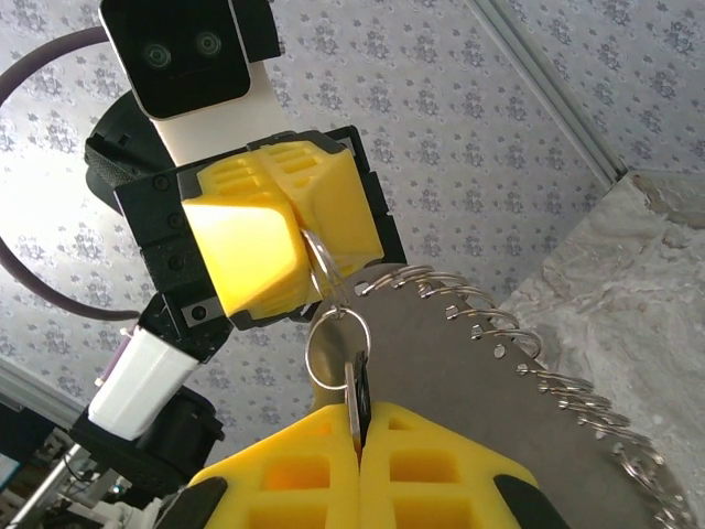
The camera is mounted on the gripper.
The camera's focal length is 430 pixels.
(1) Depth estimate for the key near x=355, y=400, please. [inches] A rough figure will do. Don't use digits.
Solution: Three inches.
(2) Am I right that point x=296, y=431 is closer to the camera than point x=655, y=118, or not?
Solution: Yep.
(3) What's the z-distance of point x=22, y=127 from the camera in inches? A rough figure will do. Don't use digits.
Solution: Twenty-six inches.
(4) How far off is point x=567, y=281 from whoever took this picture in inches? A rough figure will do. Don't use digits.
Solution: Twenty-nine inches.
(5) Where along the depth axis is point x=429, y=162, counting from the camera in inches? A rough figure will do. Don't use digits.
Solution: Thirty-one inches.
